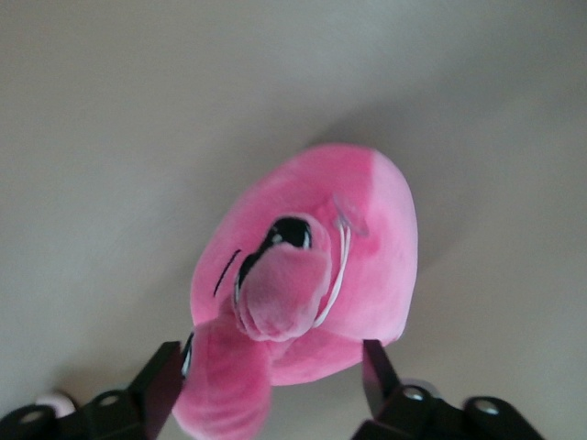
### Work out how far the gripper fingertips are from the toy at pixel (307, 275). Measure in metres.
0.040 metres

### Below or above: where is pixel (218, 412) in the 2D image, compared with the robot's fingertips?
below

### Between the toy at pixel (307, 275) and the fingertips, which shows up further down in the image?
the fingertips

